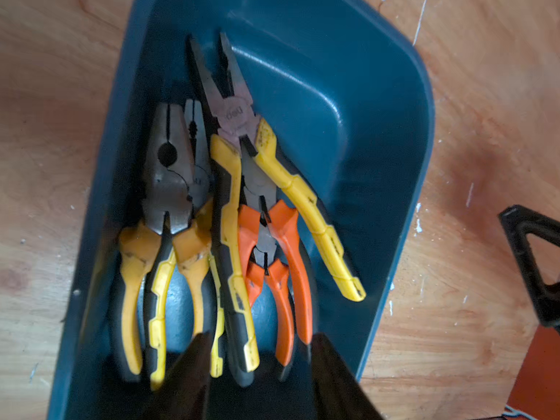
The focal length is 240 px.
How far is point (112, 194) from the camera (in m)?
0.09
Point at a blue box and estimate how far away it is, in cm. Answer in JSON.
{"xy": [336, 77], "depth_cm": 16.5}
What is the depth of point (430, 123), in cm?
14.4
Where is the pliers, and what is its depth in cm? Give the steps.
Position in the image: (169, 240)
Edges: (119, 248), (210, 242)
Apparent span = √((210 − 119)² + (248 − 242)²) = 91 px
Real span ≈ 4.5 cm
Distance = focal length × real span / apparent span = 240 × 4.5 / 91 = 11.9 cm
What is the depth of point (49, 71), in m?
0.12
